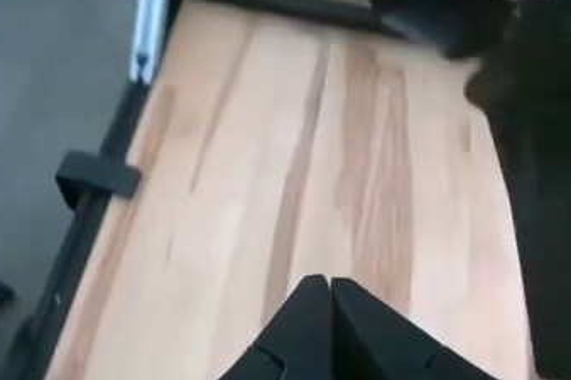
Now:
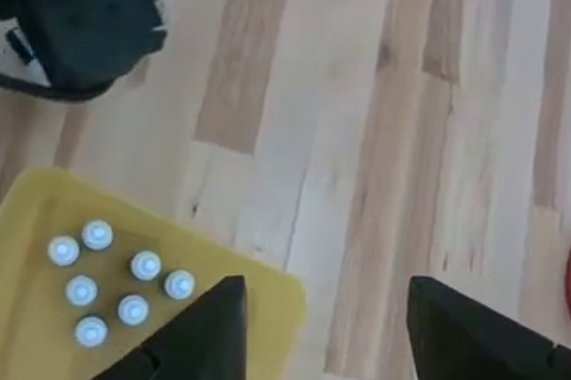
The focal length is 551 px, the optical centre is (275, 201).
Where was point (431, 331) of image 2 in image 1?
on the gripper
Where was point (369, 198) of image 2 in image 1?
out of view
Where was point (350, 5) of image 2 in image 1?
[483, 315]
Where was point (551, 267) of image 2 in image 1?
out of view
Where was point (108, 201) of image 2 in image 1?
out of view
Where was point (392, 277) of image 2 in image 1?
out of view
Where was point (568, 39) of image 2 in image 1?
out of view
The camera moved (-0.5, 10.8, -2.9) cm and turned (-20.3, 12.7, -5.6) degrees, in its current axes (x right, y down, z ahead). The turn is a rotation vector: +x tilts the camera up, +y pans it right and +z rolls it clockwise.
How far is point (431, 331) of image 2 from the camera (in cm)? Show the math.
Same point in image 1: it moves with the camera, so can't triangulate
Depth by eye ≈ 9.2 cm
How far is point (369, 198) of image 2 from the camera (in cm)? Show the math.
Same point in image 1: out of view, so can't triangulate
Depth by eye ≈ 44.2 cm
